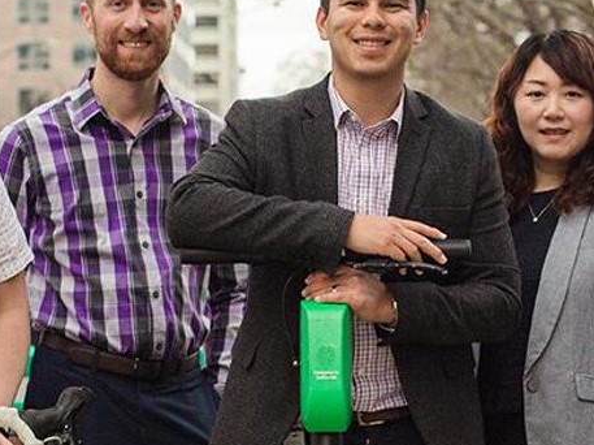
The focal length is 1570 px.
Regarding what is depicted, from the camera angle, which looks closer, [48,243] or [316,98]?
[316,98]

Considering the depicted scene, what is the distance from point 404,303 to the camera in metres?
3.56

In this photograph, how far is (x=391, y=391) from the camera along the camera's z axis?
148 inches

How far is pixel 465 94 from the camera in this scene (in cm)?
3782

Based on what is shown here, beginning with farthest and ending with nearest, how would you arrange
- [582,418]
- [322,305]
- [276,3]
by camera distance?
1. [276,3]
2. [582,418]
3. [322,305]

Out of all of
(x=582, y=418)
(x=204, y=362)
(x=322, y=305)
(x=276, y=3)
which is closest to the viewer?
(x=322, y=305)

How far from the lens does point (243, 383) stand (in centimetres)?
372

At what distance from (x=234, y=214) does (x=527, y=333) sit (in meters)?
1.02

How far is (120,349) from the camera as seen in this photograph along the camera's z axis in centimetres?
466

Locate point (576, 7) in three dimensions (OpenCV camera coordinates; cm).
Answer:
(423, -326, 2373)

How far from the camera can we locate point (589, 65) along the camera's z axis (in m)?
4.27

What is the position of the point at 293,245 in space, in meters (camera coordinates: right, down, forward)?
(-0.01, 0.05, 3.49)

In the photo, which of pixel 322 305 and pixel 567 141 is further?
pixel 567 141

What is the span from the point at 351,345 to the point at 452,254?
0.30 meters

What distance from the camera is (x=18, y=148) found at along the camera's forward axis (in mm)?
4774

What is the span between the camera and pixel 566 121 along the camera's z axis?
14.0ft

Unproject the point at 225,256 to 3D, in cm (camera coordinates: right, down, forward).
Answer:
(-16, 8, 359)

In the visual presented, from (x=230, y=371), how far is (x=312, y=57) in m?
48.9

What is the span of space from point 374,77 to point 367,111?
0.34ft

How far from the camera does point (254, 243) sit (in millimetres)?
3532

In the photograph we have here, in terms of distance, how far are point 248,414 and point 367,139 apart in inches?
28.4

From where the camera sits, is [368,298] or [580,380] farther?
[580,380]

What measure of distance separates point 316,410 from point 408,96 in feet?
2.96
